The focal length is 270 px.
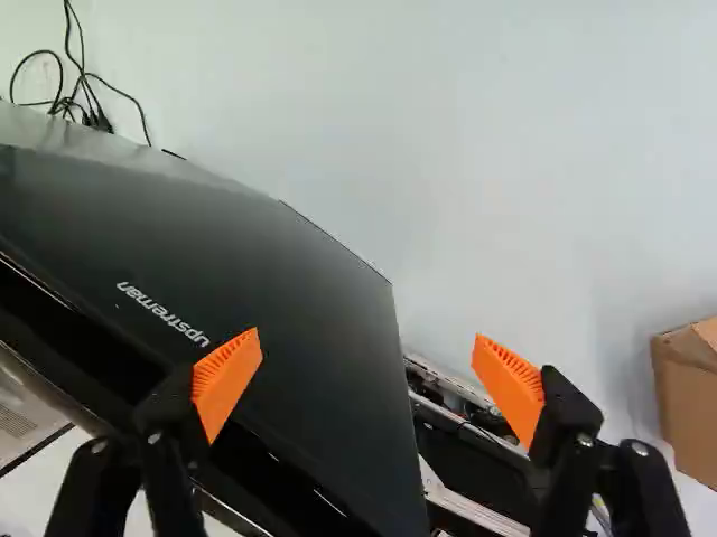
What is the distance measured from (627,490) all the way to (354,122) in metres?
0.95

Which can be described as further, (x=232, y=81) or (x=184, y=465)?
(x=232, y=81)

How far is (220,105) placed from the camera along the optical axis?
0.85 metres

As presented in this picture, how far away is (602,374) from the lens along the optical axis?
3.145 feet

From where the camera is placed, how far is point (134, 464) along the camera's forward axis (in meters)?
0.10

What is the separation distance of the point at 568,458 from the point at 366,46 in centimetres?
103.6

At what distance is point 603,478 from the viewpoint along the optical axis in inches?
3.87

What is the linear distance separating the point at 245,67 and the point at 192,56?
176mm

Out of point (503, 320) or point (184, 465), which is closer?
point (184, 465)

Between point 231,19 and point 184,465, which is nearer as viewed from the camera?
point 184,465

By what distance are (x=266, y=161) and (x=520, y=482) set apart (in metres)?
1.13

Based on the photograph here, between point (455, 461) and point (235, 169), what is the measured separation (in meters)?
1.04

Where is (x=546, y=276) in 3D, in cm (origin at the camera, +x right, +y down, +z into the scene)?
(60.1, -0.7, 90.4)

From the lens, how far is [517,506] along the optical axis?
0.56m

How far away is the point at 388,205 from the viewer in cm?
88.5

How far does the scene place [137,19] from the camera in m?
0.80

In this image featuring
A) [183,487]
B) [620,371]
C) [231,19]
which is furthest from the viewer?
[620,371]

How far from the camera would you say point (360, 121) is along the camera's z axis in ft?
2.75

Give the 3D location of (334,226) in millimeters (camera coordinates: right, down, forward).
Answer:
(-114, -177, 906)

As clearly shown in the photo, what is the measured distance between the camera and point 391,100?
0.82m

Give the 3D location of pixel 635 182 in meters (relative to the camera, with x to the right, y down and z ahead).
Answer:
(0.849, -0.305, 0.833)

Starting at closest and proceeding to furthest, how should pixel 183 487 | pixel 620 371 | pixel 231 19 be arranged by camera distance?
1. pixel 183 487
2. pixel 231 19
3. pixel 620 371

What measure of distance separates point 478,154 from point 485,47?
300 mm
